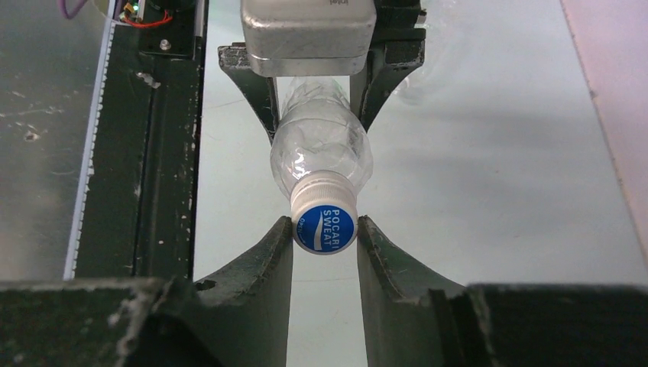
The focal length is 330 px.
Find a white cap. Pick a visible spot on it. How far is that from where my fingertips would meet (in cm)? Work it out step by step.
Where the fingertips would meet: at (325, 223), depth ≈ 14.9 cm
White cap: at (322, 198), depth ≈ 13.6 cm
Ahead = object depth - fingertip depth = 13.6 - 14.9 = -1.3 cm
Right of the fingertips ≈ -0.1 cm
Down from the fingertips ≈ -1.2 cm
Total distance = √(ahead² + right² + down²) = √((-1.3)² + (-0.1)² + (-1.2)²) = 1.8 cm
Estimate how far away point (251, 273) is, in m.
0.086
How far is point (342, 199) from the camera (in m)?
0.138
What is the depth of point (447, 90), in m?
0.555
